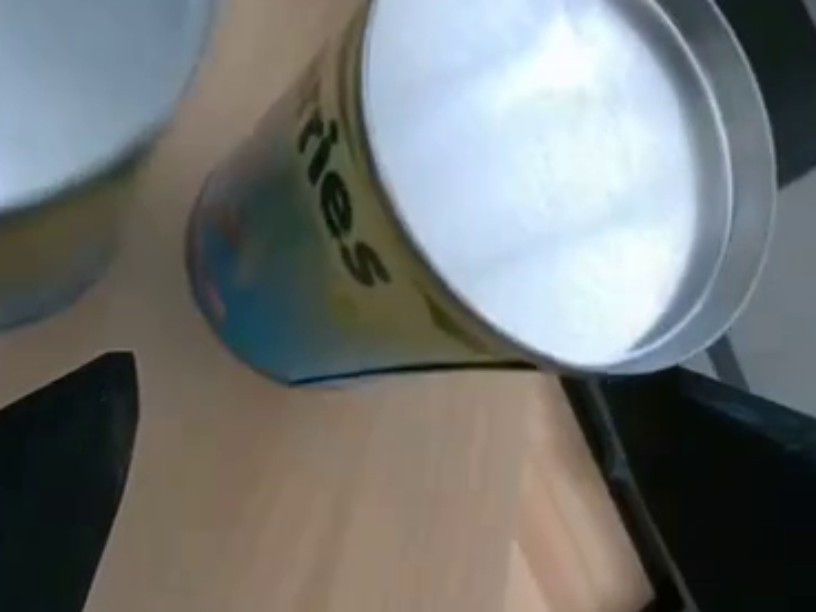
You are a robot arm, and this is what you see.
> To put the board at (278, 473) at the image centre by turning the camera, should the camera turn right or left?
left
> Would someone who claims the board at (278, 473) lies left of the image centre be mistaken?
no
